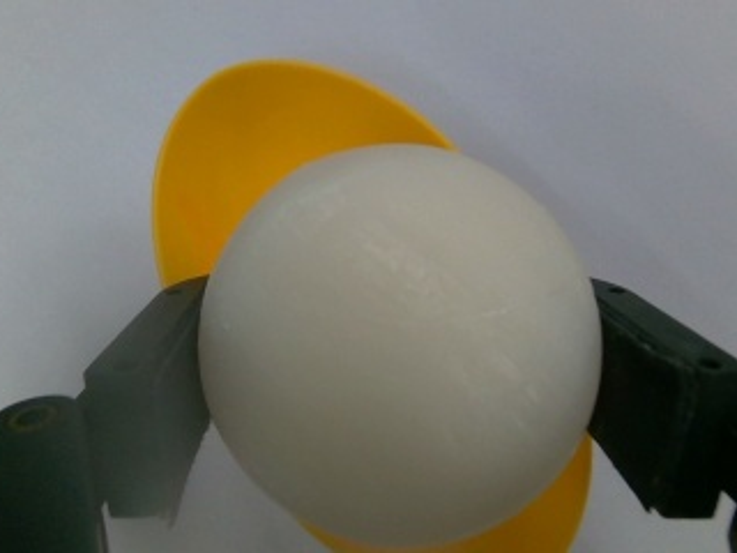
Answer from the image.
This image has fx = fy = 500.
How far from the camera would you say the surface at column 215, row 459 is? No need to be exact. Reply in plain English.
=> The surface at column 215, row 459 has a depth from the camera of 155 millimeters.
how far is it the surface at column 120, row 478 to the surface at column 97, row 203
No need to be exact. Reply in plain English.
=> The distance of the surface at column 120, row 478 from the surface at column 97, row 203 is about 133 millimeters.
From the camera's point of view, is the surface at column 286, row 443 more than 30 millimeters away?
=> Yes
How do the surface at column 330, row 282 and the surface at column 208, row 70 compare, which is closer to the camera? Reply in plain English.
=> Of the surface at column 330, row 282 and the surface at column 208, row 70, the one in front from the camera's view is the surface at column 330, row 282.
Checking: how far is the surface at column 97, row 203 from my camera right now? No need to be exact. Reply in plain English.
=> The surface at column 97, row 203 sits 171 millimeters from the camera.
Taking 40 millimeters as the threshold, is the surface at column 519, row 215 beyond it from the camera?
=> Yes
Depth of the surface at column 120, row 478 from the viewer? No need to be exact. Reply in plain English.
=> The surface at column 120, row 478 is at a depth of 65 millimeters.
